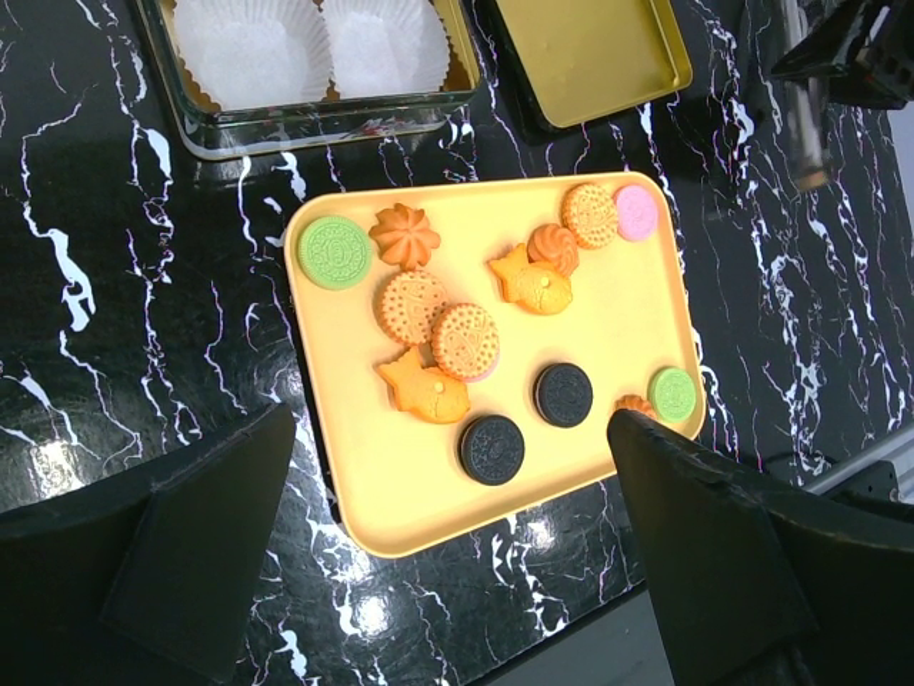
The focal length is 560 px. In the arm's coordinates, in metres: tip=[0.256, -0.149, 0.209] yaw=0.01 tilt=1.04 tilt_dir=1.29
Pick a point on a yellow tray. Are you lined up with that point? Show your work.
Yellow tray: at (407, 496)
Going straight down, the gripper lands at: (304, 411)
Gap right in the picture ~ 0.065 m
Gap up in the picture ~ -0.052 m
Picture right, in the arm's axes = (cos(yaw), sin(yaw)) = (cos(0.01), sin(0.01)) = (1.000, 0.010)
Picture up, in the arm's axes = (-sin(yaw), cos(yaw)) = (-0.010, 1.000)
Move = gap right * picture right + gap up * picture up = 0.065 * (1.000, 0.010) + (-0.052) * (-0.010, 1.000) = (0.066, -0.051) m
Goal = tip + move = (0.256, -0.149) + (0.066, -0.051) = (0.322, -0.200) m
Distance to move = sqrt(0.066**2 + (-0.051)**2) = 0.083 m
Lined up (within 0.02 m)? 0.083 >= 0.02, so no
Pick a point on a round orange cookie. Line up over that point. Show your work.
Round orange cookie: at (464, 339)
Going straight down, the gripper lands at: (304, 411)
Gap right in the picture ~ 0.092 m
Gap up in the picture ~ 0.046 m
Picture right, in the arm's axes = (cos(yaw), sin(yaw)) = (cos(0.01), sin(0.01)) = (1.000, 0.010)
Picture up, in the arm's axes = (-sin(yaw), cos(yaw)) = (-0.010, 1.000)
Move = gap right * picture right + gap up * picture up = 0.092 * (1.000, 0.010) + 0.046 * (-0.010, 1.000) = (0.092, 0.047) m
Goal = tip + move = (0.256, -0.149) + (0.092, 0.047) = (0.348, -0.102) m
Distance to move = sqrt(0.092**2 + 0.047**2) = 0.103 m
Lined up before the move (within 0.02 m)? 0.103 >= 0.02, so no
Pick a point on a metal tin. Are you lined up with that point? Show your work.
Metal tin: at (214, 135)
Going straight down, the gripper lands at: (304, 411)
Gap right in the picture ~ -0.060 m
Gap up in the picture ~ 0.145 m
Picture right, in the arm's axes = (cos(yaw), sin(yaw)) = (cos(0.01), sin(0.01)) = (1.000, 0.010)
Picture up, in the arm's axes = (-sin(yaw), cos(yaw)) = (-0.010, 1.000)
Move = gap right * picture right + gap up * picture up = -0.060 * (1.000, 0.010) + 0.145 * (-0.010, 1.000) = (-0.061, 0.144) m
Goal = tip + move = (0.256, -0.149) + (-0.061, 0.144) = (0.195, -0.005) m
Distance to move = sqrt((-0.061)**2 + 0.144**2) = 0.156 m
Lined up (within 0.02 m)? 0.156 >= 0.02, so no
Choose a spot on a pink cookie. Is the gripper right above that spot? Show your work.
Pink cookie: at (636, 203)
Going straight down, the gripper lands at: (304, 411)
Gap right in the picture ~ 0.247 m
Gap up in the picture ~ 0.167 m
Picture right, in the arm's axes = (cos(yaw), sin(yaw)) = (cos(0.01), sin(0.01)) = (1.000, 0.010)
Picture up, in the arm's axes = (-sin(yaw), cos(yaw)) = (-0.010, 1.000)
Move = gap right * picture right + gap up * picture up = 0.247 * (1.000, 0.010) + 0.167 * (-0.010, 1.000) = (0.245, 0.169) m
Goal = tip + move = (0.256, -0.149) + (0.245, 0.169) = (0.501, 0.020) m
Distance to move = sqrt(0.245**2 + 0.169**2) = 0.298 m
Lined up (within 0.02 m)? 0.298 >= 0.02, so no
